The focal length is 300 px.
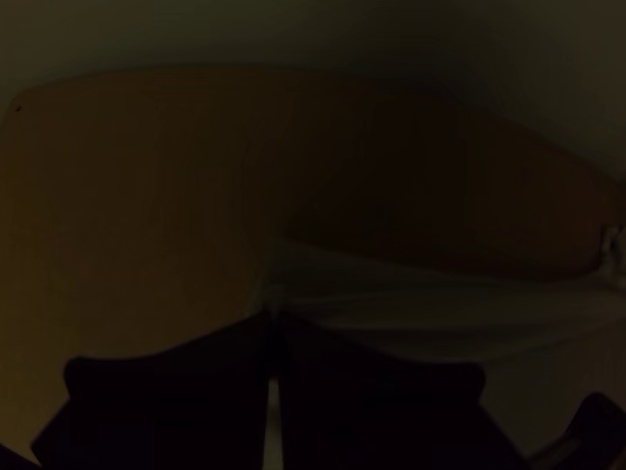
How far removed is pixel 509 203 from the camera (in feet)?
0.766

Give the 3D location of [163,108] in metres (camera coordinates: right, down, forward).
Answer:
(-0.111, -0.098, 0.195)

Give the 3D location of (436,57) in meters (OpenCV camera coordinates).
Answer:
(0.128, -0.174, 0.243)

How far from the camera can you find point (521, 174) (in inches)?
9.95

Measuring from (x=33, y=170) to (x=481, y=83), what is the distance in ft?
1.454

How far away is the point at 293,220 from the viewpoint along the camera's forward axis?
185 mm

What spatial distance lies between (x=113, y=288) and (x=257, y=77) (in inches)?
7.66

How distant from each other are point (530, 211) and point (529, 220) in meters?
0.012

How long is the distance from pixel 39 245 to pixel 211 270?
5.11 inches

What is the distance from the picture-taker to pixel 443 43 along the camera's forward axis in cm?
22.5

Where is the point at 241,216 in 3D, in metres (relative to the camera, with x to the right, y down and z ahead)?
(-0.043, -0.011, 0.179)

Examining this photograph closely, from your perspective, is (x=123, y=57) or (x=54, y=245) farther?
(x=123, y=57)

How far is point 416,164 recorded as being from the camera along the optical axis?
22.0 cm

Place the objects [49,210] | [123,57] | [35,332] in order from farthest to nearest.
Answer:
[123,57]
[49,210]
[35,332]

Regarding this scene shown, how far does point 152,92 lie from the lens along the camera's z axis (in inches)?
7.80

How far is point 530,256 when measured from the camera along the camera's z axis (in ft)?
0.725

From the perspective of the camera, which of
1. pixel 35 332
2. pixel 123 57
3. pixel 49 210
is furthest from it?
pixel 123 57

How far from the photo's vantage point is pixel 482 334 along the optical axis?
0.543 feet

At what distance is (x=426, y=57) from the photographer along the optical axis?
0.798ft

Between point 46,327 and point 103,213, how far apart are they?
0.087 m

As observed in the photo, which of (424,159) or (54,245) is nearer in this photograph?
(54,245)

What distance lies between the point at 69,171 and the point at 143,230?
0.086 m

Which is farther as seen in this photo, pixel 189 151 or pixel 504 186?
pixel 504 186
